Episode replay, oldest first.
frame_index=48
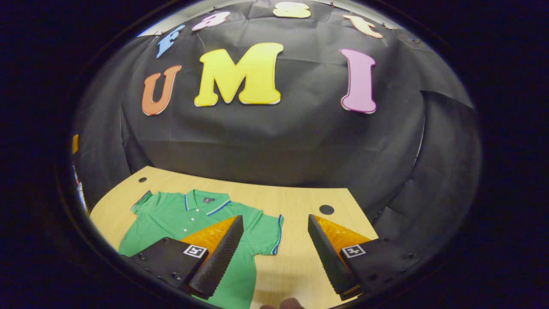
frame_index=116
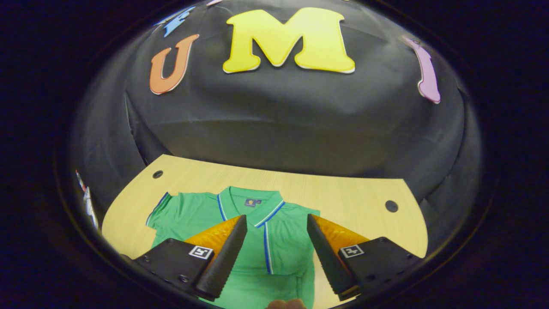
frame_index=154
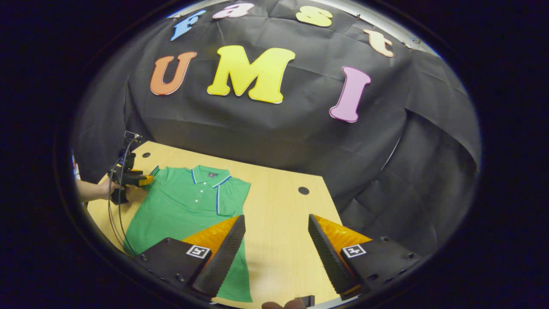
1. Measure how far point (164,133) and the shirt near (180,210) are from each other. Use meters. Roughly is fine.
0.54 m
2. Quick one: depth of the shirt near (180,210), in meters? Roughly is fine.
0.35 m
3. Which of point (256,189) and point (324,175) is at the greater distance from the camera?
point (324,175)
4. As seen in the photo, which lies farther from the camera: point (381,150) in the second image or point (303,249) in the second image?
point (381,150) in the second image
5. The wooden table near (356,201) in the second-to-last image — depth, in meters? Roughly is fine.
0.33 m
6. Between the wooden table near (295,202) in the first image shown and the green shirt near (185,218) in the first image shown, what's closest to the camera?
the green shirt
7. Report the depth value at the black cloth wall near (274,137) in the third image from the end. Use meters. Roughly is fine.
0.48 m
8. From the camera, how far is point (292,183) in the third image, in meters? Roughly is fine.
0.64 m
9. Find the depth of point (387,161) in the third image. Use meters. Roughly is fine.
0.62 m
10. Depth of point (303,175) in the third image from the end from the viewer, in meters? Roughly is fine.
0.54 m
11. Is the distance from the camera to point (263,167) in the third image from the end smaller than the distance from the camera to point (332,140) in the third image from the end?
no
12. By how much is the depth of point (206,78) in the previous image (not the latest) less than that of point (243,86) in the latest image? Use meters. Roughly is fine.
0.19 m
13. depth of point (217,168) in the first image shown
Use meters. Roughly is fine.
0.56 m
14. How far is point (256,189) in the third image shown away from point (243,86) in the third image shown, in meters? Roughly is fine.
0.50 m
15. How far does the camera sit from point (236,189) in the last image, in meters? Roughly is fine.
0.52 m
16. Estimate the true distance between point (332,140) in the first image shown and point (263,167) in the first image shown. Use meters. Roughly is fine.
0.29 m
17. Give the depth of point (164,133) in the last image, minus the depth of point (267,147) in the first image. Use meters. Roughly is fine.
0.09 m
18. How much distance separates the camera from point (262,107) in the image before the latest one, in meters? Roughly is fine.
0.34 m
